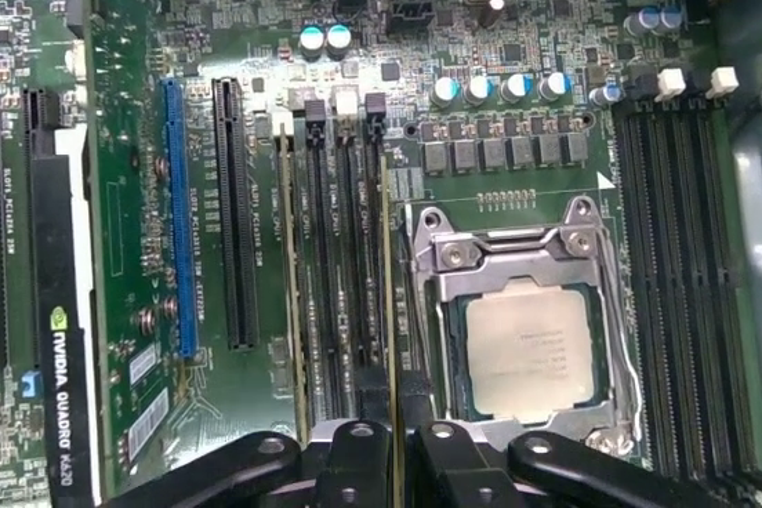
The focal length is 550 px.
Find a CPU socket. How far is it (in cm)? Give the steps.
Pixel: (525, 334)
Endpoints: (420, 338), (625, 323)
Apparent size = √((625 − 420)² + (338 − 323)²) = 206 px
Real size ≈ 7.4 cm
Distance = focal length × real size / apparent size = 550 × 7.4 / 206 = 19.8 cm
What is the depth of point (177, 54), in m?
0.19
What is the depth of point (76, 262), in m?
0.12
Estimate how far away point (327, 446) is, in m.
0.11
